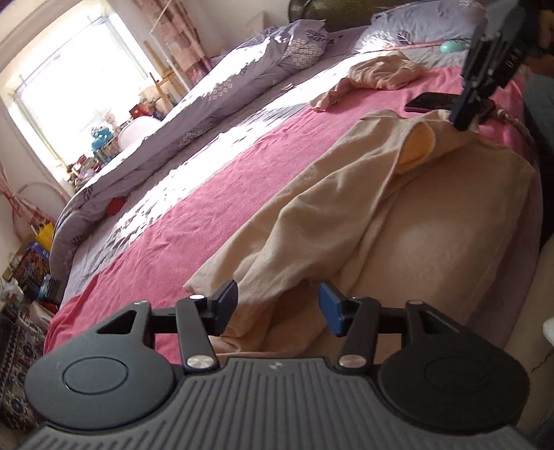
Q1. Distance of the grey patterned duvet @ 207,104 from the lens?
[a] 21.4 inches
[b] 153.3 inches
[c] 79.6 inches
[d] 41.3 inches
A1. d

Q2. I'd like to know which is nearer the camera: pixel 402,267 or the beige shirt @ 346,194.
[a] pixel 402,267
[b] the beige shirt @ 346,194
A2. a

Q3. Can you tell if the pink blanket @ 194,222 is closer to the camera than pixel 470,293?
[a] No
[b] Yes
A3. a

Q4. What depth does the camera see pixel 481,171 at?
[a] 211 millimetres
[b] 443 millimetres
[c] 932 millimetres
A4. a

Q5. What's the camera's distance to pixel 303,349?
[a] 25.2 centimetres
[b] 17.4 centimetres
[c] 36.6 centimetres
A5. b

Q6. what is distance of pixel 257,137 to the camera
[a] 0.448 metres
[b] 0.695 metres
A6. b

